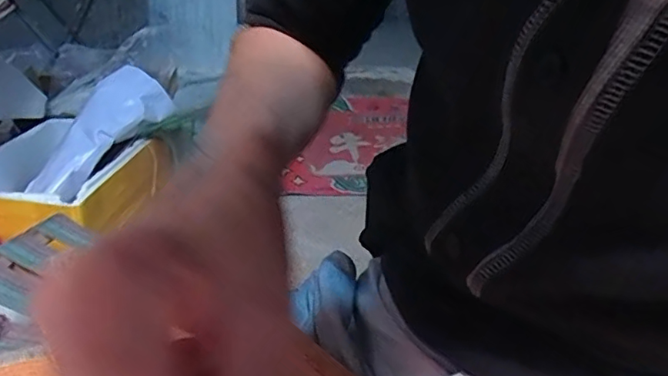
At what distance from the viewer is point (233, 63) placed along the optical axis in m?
0.332

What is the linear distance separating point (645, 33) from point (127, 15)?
8.961 ft

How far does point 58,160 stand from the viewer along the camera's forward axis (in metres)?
1.123

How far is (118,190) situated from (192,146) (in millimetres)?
277

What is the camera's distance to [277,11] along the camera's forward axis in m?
0.336

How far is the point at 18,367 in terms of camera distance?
320mm

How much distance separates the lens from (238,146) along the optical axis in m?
0.222

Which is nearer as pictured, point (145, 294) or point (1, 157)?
point (145, 294)

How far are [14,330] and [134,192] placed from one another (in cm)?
59.9

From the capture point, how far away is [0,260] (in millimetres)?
690

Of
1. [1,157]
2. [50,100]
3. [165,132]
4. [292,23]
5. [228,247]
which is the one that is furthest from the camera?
[50,100]

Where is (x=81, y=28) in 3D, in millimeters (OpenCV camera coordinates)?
(-1124, -710, 2403)

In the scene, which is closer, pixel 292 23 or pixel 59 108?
pixel 292 23

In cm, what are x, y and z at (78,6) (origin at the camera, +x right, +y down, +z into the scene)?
(-110.8, -78.5, 234.1)

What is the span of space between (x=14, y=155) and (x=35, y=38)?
1.254 m

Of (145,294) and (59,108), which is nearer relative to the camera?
(145,294)

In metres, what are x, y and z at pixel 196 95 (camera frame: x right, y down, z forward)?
(-0.619, -0.418, 2.435)

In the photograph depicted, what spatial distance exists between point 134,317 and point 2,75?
4.497ft

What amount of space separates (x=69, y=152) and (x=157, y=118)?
0.208 metres

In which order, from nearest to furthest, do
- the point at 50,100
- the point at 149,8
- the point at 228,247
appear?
the point at 228,247
the point at 50,100
the point at 149,8

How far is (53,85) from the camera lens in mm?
1545

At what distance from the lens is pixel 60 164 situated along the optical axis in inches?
44.01

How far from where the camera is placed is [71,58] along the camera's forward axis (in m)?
1.609
